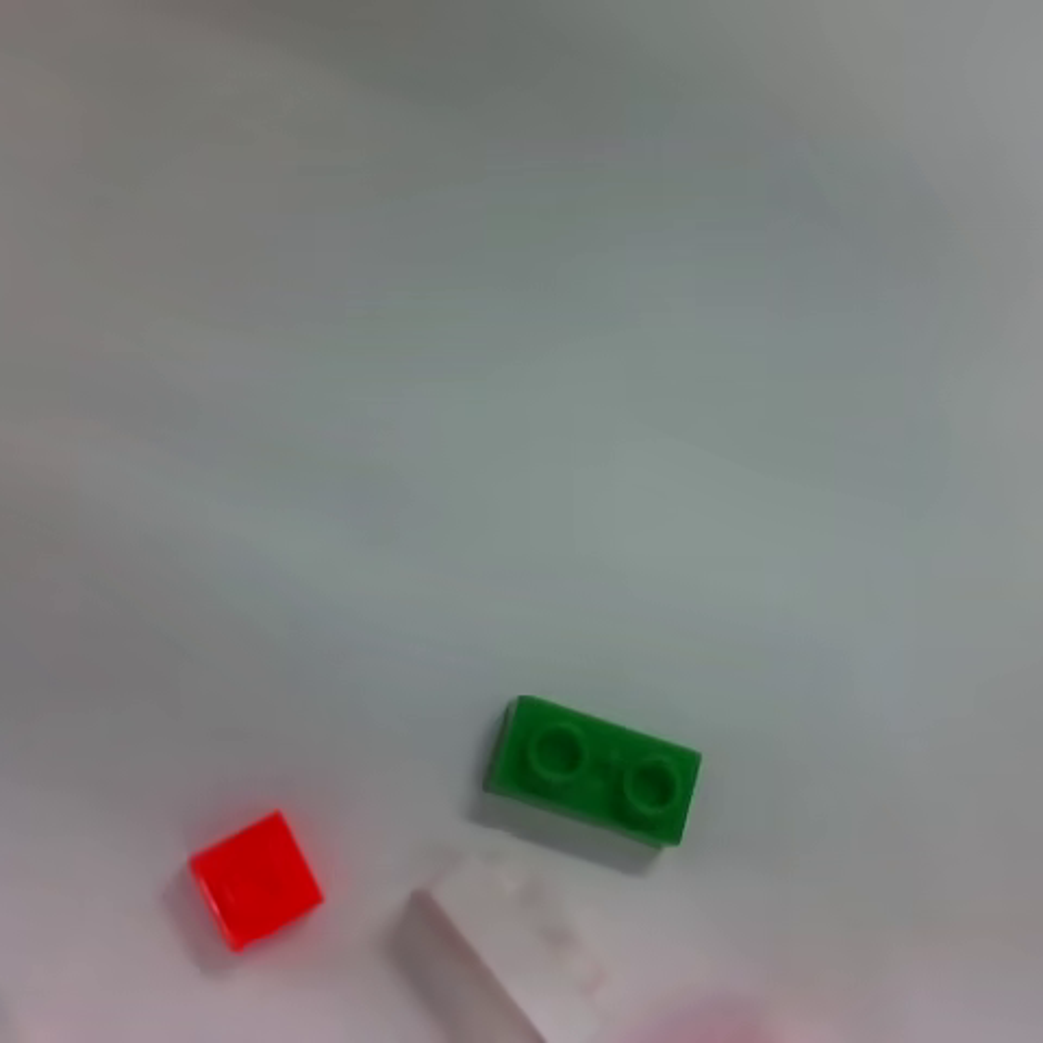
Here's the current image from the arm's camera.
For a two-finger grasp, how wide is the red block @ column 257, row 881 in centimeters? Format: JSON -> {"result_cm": 1.5}
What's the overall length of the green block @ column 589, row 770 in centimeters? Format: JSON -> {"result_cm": 3.2}
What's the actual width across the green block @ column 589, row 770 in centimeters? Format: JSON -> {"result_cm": 1.5}
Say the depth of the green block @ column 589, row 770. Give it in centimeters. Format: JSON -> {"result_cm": 21.0}
